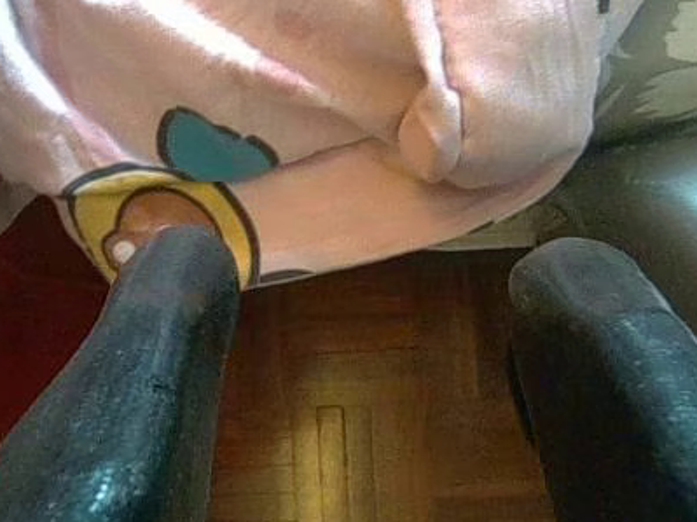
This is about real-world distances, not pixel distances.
The straight-line distance between point x=303, y=423 and point x=130, y=220 is 16.7 inches.
Straight-line distance, point x=177, y=234 to point x=500, y=9: 6.3 inches.
From where the picture was taken, point x=500, y=9 is about 8.6 inches away.
Point x=130, y=220 has a depth from the camera of 11.2 inches.
In this image, the depth of point x=303, y=423 is roughly 26.5 inches.
As far as I can tell, point x=177, y=234 is 3.8 inches from the camera.
The distance between the lens and point x=311, y=25 is 9.8 inches.
